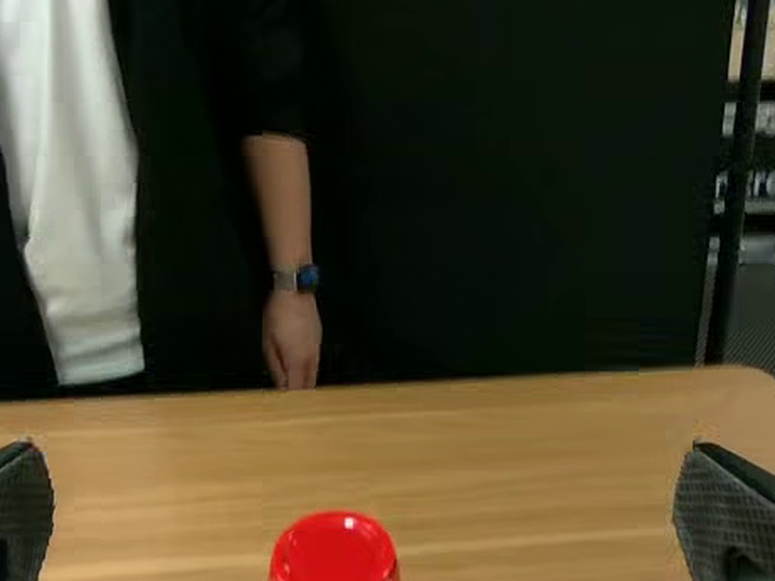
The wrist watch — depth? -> That's 718 mm.
